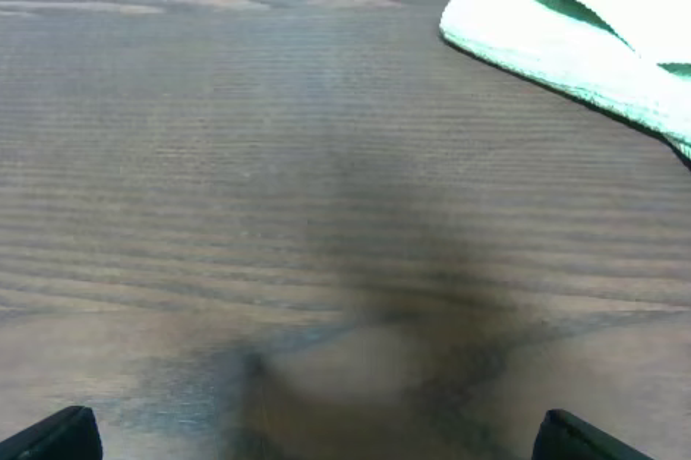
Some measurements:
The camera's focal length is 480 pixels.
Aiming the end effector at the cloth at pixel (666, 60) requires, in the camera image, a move up.
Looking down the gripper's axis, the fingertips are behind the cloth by 7.1 in.
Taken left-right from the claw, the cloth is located 6.8 in right.
